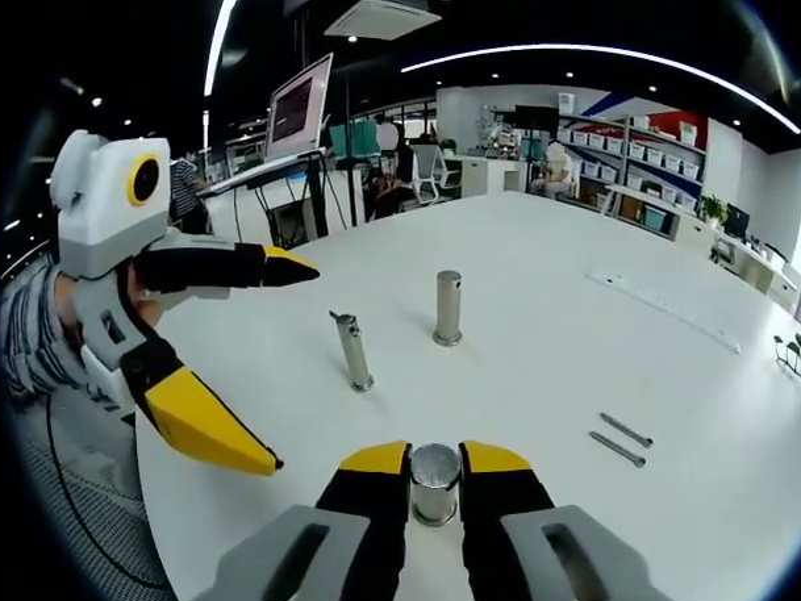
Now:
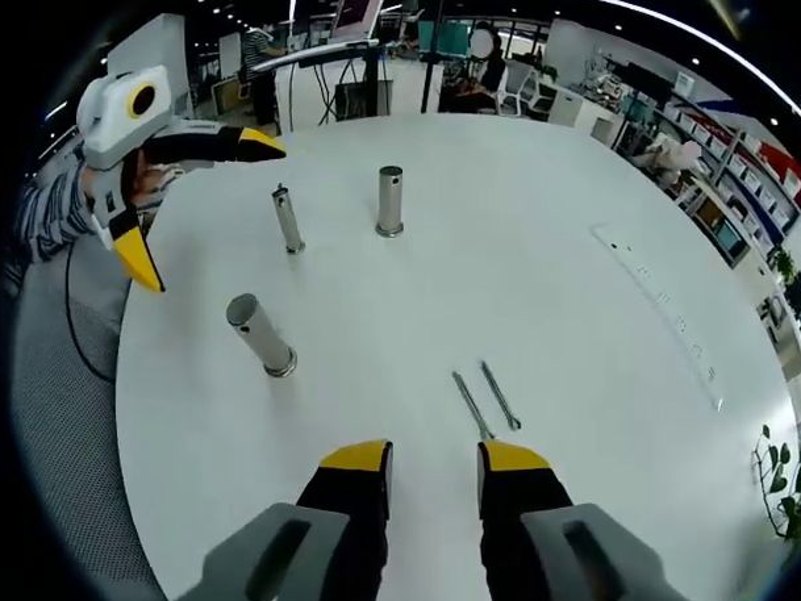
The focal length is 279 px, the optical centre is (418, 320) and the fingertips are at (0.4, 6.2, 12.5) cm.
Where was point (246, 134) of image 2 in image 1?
[270, 251]
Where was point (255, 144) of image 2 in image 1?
[284, 262]
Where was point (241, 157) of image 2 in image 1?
[266, 280]
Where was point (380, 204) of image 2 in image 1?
[439, 312]
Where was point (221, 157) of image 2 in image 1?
[241, 281]
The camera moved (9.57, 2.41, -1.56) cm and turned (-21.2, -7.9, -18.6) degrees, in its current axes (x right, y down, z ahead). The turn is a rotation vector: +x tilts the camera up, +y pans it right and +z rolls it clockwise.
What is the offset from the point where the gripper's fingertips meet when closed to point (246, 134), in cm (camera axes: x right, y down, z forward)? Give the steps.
Match in image 1: (270, 251)
Lens distortion: too large to triangulate
Depth ~ 16.3 cm
Right of the camera ~ -14.6 cm
Down from the camera ~ -15.8 cm
Offset = (right, down, depth) - fingertips = (-14.6, -15.8, 16.3) - (0.4, 6.2, 12.5) = (-15.0, -22.0, 3.8) cm
Between the fingers? no
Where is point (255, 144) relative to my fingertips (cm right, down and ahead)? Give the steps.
Match in image 1: (284, 262)
Lens distortion: too large to triangulate
Depth ~ 17.1 cm
Right of the camera ~ -13.9 cm
Down from the camera ~ -15.0 cm
Offset = (right, down, depth) - fingertips = (-13.9, -15.0, 17.1) - (0.4, 6.2, 12.5) = (-14.3, -21.2, 4.6) cm
Between the fingers? no
